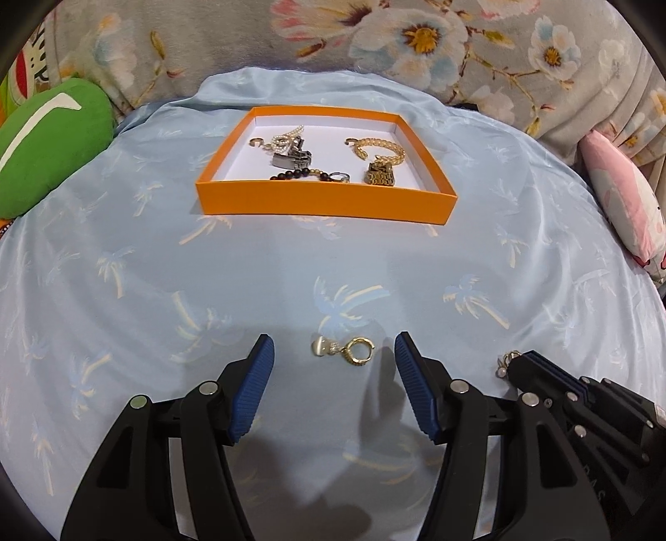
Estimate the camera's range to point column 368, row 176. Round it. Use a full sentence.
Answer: The distance from the camera to point column 368, row 176 is 23 cm.
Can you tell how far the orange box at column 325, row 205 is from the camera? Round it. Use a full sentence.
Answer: Seen from the camera, the orange box at column 325, row 205 lies at a depth of 19 cm.
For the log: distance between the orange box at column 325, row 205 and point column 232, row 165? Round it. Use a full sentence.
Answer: Taking depth into account, the orange box at column 325, row 205 and point column 232, row 165 are 13 cm apart.
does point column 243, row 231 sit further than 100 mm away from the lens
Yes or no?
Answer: yes
